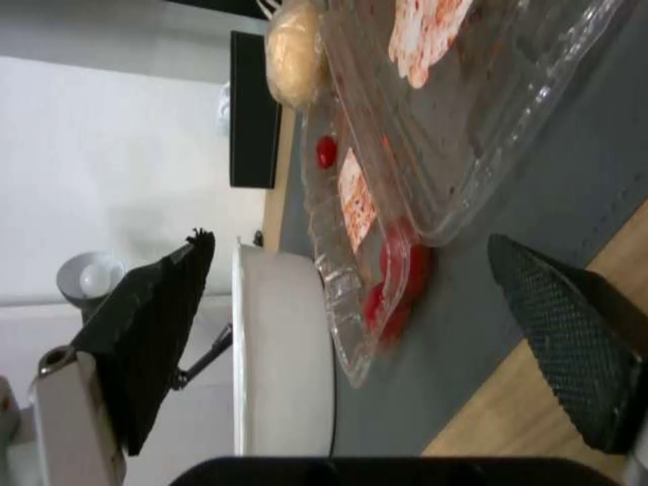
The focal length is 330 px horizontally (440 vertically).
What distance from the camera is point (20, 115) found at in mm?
652

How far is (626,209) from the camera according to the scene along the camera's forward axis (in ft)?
0.323

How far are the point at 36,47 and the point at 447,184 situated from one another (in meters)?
0.834

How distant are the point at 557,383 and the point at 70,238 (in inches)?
39.98

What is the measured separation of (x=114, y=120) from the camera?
70.0 cm

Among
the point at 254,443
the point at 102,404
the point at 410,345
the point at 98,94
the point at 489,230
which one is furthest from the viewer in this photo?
the point at 98,94

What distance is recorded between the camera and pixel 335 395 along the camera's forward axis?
0.339m

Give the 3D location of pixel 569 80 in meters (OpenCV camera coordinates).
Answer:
(0.084, -0.041, 0.112)

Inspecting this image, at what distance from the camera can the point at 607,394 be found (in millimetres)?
71

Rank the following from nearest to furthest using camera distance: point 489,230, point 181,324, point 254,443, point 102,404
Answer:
1. point 102,404
2. point 181,324
3. point 489,230
4. point 254,443

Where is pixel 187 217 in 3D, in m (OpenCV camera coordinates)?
(-0.366, -0.043, 0.867)

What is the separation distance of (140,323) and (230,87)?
600mm

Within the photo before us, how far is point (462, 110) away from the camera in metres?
0.157

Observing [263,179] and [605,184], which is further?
[263,179]

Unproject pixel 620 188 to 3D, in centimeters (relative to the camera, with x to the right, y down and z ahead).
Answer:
(9.0, -1.1, 10.0)

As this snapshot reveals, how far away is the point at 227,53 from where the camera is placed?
2.667 feet

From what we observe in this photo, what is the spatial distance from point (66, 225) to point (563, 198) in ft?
3.246

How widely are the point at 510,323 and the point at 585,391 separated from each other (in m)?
0.063

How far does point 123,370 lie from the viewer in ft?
0.242

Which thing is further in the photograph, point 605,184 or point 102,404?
point 605,184

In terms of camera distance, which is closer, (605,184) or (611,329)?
(611,329)

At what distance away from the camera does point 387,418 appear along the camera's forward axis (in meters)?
0.239

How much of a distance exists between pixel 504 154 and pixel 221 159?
757 millimetres
